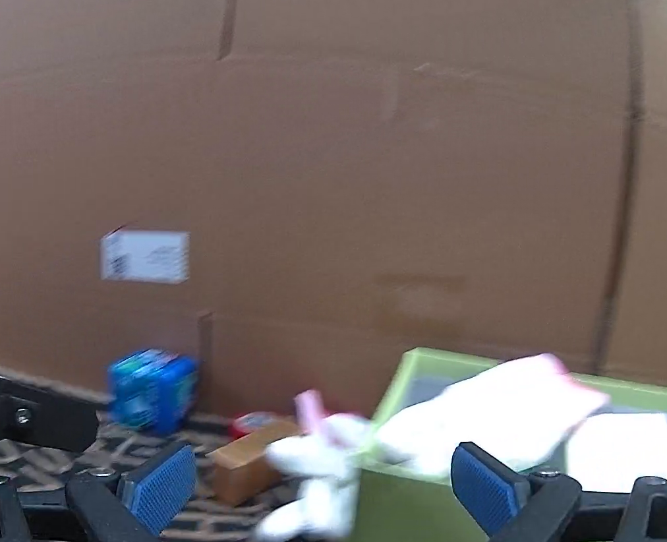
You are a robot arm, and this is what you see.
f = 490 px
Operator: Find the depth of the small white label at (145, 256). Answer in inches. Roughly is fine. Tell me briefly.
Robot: About 16 inches from the camera.
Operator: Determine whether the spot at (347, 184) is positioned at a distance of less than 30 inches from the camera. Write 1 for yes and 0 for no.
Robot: 1
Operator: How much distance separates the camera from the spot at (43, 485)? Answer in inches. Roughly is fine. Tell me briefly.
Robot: Estimated at 10 inches.
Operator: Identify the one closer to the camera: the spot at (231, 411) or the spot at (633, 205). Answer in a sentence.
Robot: That's the spot at (633, 205).
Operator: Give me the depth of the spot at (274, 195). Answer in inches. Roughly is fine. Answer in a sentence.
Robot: I'd say 15 inches.
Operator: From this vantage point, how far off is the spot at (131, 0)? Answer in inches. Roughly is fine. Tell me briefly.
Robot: Approximately 15 inches.
